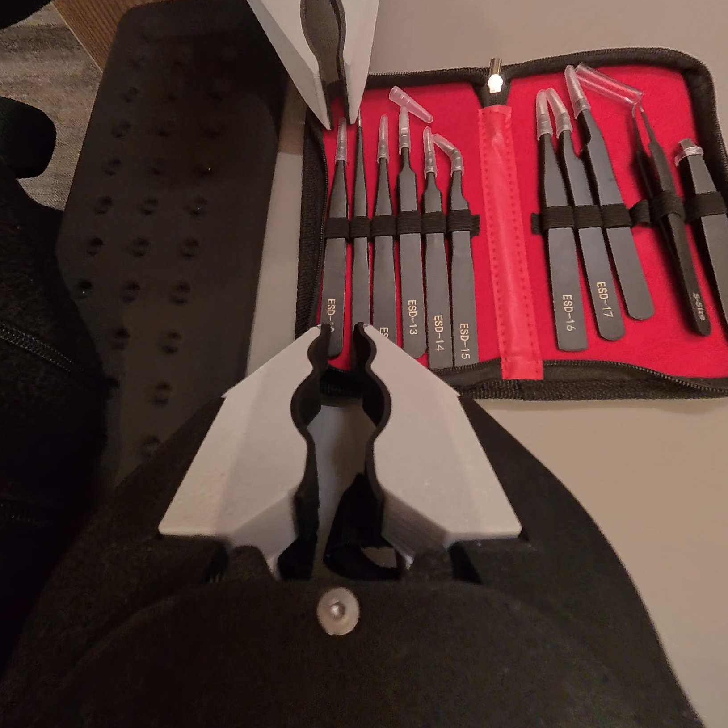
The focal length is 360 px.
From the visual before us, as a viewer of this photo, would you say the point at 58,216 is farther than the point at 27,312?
Yes

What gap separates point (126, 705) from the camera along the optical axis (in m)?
0.04

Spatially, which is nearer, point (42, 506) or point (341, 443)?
point (42, 506)

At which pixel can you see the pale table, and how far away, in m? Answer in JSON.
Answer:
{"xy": [629, 488], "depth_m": 0.145}

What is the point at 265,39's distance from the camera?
186mm

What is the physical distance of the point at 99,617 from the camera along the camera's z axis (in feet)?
0.16

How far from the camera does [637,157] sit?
169 millimetres

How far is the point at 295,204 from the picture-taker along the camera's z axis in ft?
0.59

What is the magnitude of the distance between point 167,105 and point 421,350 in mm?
175

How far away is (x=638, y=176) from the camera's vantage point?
168 mm

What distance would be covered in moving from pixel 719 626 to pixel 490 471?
13.3 centimetres

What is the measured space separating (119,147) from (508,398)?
21.6 cm

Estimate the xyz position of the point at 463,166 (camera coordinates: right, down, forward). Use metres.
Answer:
(0.046, -0.092, 0.171)

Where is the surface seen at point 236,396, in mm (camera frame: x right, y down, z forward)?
(-34, 8, 92)

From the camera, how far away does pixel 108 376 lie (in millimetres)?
143

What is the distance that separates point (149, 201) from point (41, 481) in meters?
0.13

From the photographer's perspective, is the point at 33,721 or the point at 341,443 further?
the point at 341,443

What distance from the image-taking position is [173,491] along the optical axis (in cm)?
6.7
